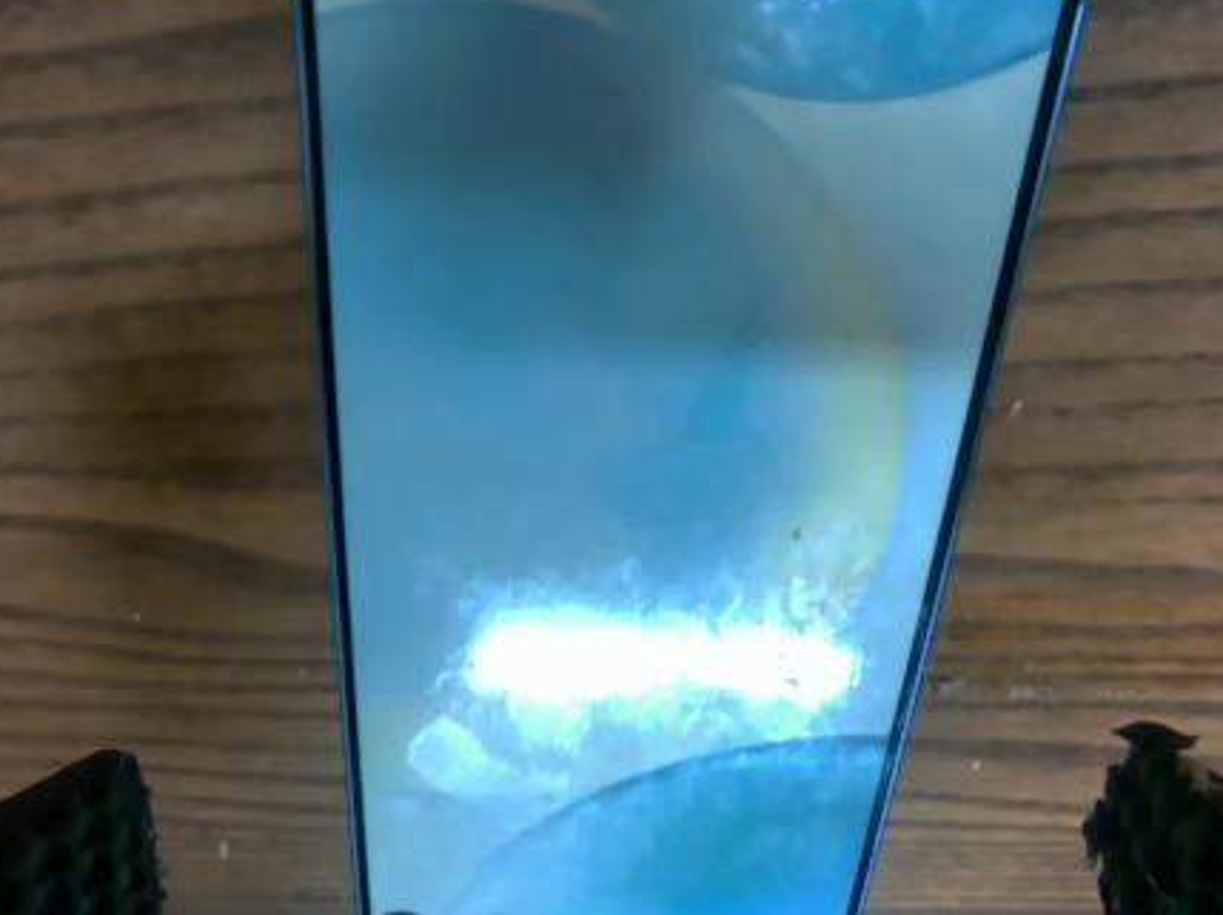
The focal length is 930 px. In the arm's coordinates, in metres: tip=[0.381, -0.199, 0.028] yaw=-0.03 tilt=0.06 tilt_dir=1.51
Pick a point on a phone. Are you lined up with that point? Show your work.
Phone: at (674, 169)
Spot straight below the gripper: (590, 661)
Error right in the image ≈ 0.008 m
Error up in the image ≈ 0.060 m
Image right, in the arm's axes = (cos(yaw), sin(yaw)) = (cos(-0.03), sin(-0.03)) = (1.000, -0.030)
Image up, in the arm's axes = (-sin(yaw), cos(yaw)) = (0.030, 1.000)
Move = error right · image right + error up · image up = 0.008 · (1.000, -0.030) + 0.060 · (0.030, 1.000) = (0.010, 0.060) m
Goal = tip + move = (0.381, -0.199) + (0.010, 0.060) = (0.391, -0.139) m
Distance to move = √(0.010² + 0.060²) = 0.061 m
Lined up (within 0.02 m)? 0.061 ≥ 0.02, so no
